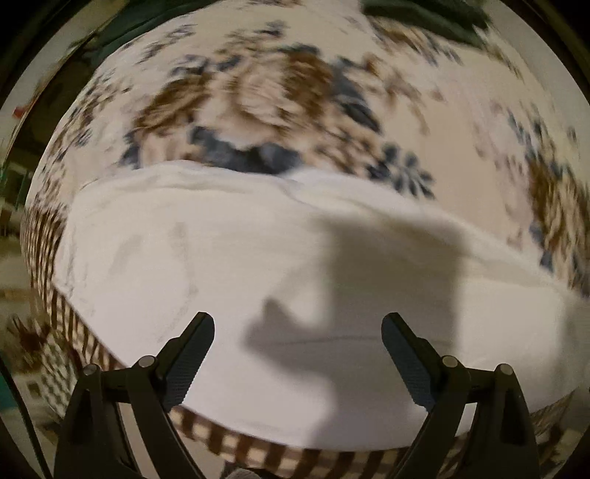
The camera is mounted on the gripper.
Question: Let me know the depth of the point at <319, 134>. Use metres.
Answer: 0.238

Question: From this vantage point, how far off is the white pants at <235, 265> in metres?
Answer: 0.229

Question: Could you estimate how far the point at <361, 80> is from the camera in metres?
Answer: 0.248

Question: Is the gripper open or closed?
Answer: Open

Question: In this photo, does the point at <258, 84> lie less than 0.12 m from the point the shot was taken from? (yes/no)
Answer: No

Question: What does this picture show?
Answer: A black two-fingered gripper is held above a white piece of cloth lying on floral fabric with a brown checked edge.

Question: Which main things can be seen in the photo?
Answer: White cloth, floral fabric, checked fabric, black gripper fingers

